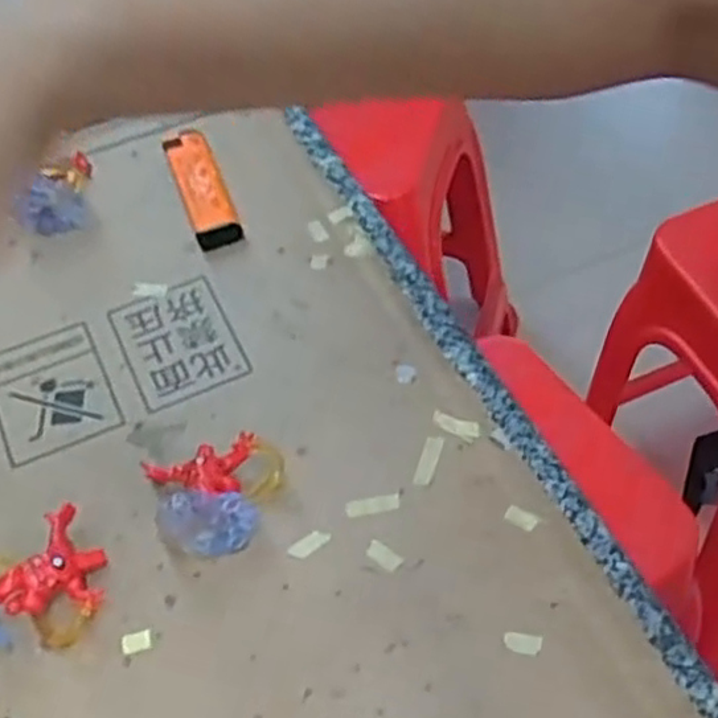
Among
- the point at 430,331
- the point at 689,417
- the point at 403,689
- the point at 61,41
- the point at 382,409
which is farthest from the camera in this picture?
the point at 689,417

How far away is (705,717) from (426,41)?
10.15 inches

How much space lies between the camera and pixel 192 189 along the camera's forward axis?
488 mm

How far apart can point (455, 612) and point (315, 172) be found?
0.918 feet

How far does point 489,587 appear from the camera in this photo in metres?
0.32

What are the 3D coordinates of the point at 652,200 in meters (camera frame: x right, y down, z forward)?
(0.439, -0.236, 1.257)

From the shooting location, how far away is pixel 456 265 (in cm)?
142.3

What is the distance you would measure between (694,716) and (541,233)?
3.684ft

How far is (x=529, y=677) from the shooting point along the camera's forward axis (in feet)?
0.96

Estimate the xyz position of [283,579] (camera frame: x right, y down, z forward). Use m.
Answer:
(-0.030, 0.089, 0.340)

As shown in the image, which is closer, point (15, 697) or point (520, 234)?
point (15, 697)

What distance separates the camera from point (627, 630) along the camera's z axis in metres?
0.31

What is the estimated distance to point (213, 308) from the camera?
1.459 feet

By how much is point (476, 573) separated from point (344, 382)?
118 millimetres

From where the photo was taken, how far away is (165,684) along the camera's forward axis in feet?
1.05

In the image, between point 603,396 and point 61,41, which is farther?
point 603,396

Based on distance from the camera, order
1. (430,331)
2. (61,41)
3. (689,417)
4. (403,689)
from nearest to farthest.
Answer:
(61,41) → (403,689) → (430,331) → (689,417)

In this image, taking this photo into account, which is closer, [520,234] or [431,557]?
[431,557]

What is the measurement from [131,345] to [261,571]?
0.15 meters

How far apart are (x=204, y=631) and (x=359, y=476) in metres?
0.09

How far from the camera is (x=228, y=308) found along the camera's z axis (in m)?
0.44

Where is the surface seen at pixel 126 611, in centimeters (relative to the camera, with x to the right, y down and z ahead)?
(-9.1, 10.1, 34.4)

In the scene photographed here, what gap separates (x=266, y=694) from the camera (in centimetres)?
30.9
